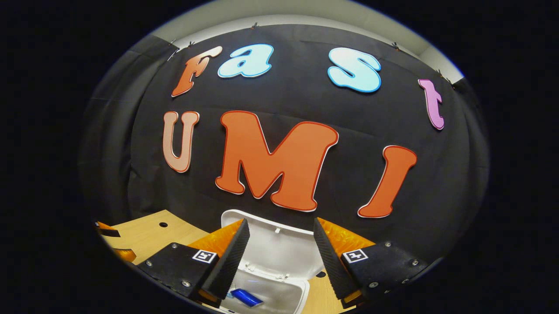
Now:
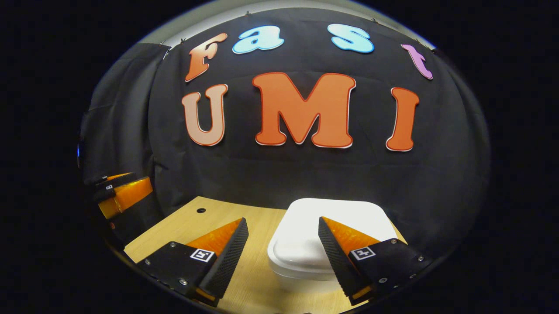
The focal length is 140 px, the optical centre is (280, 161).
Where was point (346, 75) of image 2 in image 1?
[329, 126]
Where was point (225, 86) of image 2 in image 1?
[197, 116]
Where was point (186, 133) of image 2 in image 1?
[162, 150]
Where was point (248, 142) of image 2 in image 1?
[210, 181]
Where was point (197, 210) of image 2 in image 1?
[160, 223]
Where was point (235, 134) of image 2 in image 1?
[199, 169]
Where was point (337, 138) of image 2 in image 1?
[300, 201]
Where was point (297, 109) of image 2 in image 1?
[259, 161]
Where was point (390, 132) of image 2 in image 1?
[367, 200]
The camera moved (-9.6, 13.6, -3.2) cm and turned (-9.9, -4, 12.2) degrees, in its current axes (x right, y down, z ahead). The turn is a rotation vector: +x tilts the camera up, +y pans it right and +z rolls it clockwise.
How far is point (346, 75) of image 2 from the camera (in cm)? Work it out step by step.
Match in image 1: (329, 126)
Lens distortion: too large to triangulate
Depth by eye ≈ 34.3 cm
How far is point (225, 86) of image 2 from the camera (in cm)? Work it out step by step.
Match in image 1: (197, 116)
Lens distortion: too large to triangulate
Depth by eye ≈ 44.4 cm
